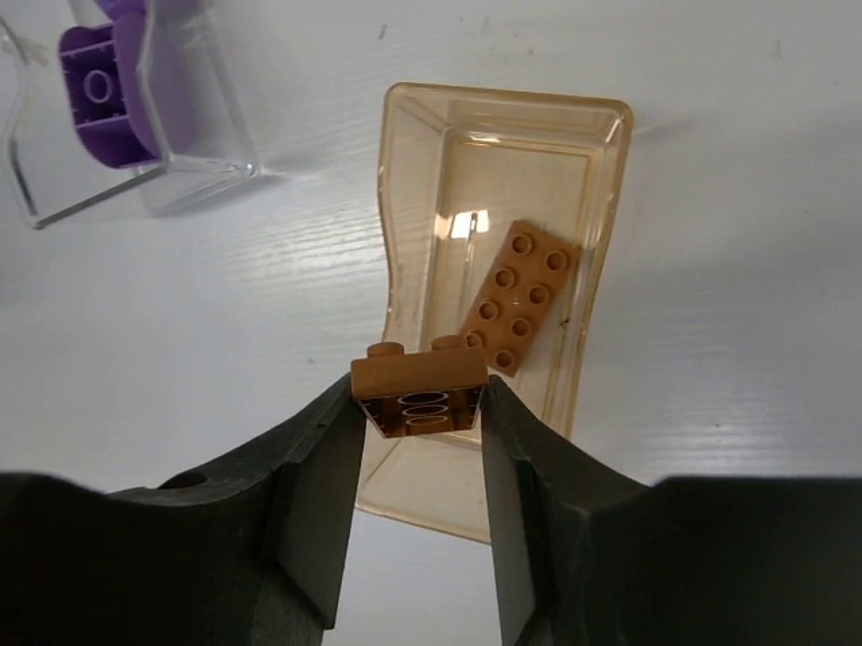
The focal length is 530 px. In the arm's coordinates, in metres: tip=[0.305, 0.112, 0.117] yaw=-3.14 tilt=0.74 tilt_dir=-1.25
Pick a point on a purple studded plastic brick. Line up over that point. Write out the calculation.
Purple studded plastic brick: at (100, 57)
Where the gripper would land: (422, 387)
Offset right in the image ≈ -0.162 m
Offset up in the image ≈ 0.115 m
Image right, in the arm's axes = (cos(yaw), sin(yaw)) = (cos(-3.14), sin(-3.14)) = (-1.000, -0.002)
Image up, in the arm's axes = (-sin(yaw), cos(yaw)) = (0.002, -1.000)
Move = offset right × image right + offset up × image up = -0.162 × (-1.000, -0.002) + 0.115 × (0.002, -1.000) = (0.162, -0.115) m
New position = tip + move = (0.305, 0.112) + (0.162, -0.115) = (0.467, -0.003) m
Length of the move = √(0.162² + (-0.115)²) = 0.199 m
Lined up before the move (within 0.02 m)? 0.199 ≥ 0.02, so no
